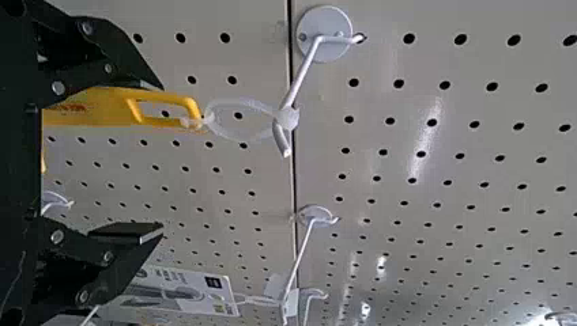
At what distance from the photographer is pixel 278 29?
177 millimetres

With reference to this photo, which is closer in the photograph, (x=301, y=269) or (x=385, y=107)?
(x=385, y=107)

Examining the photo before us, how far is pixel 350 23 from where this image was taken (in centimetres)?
16.7

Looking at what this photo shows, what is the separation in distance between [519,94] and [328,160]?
0.441 feet

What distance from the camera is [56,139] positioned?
10.19 inches

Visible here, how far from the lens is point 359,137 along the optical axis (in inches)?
8.79

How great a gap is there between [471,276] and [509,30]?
0.281 meters

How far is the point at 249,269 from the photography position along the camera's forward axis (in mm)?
382

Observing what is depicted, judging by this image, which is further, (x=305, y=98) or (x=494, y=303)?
(x=494, y=303)

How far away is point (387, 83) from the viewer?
0.192 m

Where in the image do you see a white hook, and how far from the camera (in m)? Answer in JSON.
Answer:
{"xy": [325, 33], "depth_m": 0.172}

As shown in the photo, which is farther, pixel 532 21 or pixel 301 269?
pixel 301 269

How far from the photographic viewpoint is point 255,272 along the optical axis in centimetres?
38.6

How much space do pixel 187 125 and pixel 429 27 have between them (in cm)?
14.5

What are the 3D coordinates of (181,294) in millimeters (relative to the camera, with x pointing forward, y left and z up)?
(242, 88, -110)

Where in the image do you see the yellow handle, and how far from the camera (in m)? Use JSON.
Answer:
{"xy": [116, 109], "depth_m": 0.126}

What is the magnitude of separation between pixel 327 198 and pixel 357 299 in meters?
0.216

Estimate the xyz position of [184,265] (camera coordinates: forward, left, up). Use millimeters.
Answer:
(393, 140, -139)

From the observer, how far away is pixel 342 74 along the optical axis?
0.191 m
